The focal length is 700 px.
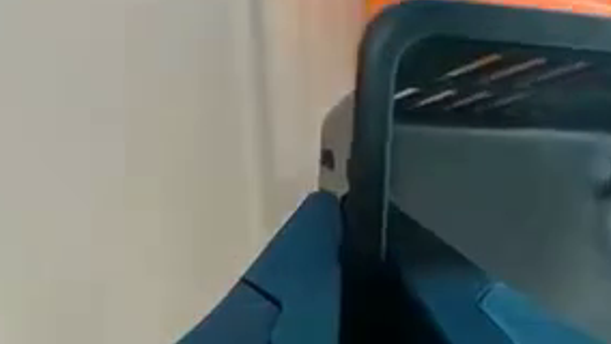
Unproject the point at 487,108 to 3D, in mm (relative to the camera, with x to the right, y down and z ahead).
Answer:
(37, -13, 142)

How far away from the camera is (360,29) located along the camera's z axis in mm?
353

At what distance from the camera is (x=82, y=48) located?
30.6cm

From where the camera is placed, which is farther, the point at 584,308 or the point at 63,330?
the point at 63,330

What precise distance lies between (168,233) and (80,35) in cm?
9.6

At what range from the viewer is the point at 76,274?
0.965ft

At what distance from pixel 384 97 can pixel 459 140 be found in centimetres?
7.6

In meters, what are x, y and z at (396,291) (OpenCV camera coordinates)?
(0.010, 0.013, 0.081)

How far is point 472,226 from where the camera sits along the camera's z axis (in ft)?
0.52

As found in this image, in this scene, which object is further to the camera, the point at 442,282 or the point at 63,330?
the point at 63,330

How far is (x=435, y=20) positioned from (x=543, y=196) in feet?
0.29

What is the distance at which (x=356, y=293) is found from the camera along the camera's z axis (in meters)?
0.09

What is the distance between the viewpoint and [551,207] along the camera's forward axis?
0.16m

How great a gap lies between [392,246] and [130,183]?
235mm

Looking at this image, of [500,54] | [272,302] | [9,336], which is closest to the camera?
[272,302]

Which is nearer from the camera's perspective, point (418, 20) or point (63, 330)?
point (418, 20)

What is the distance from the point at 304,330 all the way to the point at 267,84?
0.27 meters

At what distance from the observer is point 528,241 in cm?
16.3

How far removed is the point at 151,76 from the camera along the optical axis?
0.32 meters

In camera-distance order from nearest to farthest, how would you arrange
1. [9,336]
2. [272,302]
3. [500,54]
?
[272,302], [500,54], [9,336]

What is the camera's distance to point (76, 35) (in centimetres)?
30.5

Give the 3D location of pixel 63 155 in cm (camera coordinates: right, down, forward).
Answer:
(-10.3, -0.7, 29.8)

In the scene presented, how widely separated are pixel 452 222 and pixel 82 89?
0.20m
